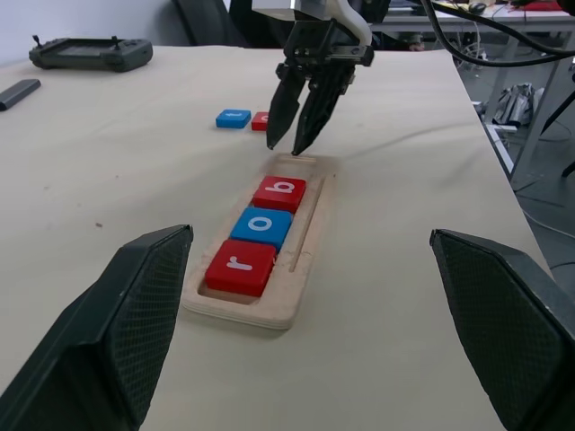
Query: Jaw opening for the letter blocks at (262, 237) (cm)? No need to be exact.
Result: That'd be about 3 cm.
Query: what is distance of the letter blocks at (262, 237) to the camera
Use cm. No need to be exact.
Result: The depth is 21 cm.
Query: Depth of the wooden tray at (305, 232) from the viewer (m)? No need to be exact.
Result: I'd estimate 0.23 m.
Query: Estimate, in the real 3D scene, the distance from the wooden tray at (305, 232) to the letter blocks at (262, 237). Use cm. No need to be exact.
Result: Close to 3 cm.
